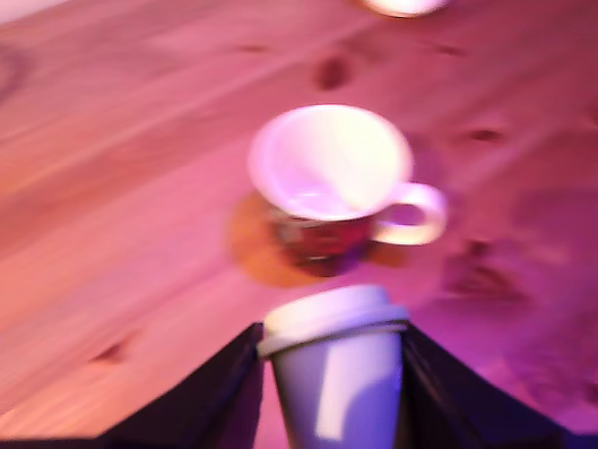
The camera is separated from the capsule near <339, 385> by 9.7 cm.
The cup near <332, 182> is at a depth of 34.2 cm.
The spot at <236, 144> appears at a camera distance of 39.0 cm.
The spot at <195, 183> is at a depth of 36.8 cm.
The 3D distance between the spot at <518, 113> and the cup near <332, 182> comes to 18.4 cm.
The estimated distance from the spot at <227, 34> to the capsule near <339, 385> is 42.1 cm.
